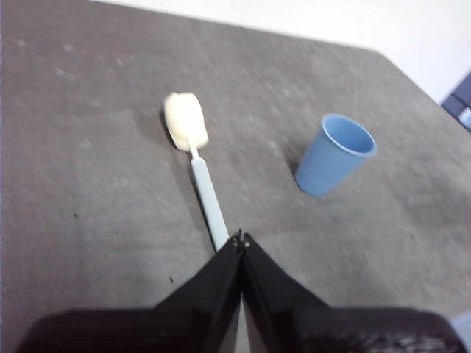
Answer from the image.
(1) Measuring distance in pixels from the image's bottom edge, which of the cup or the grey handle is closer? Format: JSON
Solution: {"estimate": "the grey handle"}
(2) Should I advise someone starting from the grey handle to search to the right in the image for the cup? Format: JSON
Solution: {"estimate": "yes"}
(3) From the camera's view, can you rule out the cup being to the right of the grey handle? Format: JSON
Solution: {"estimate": "no"}
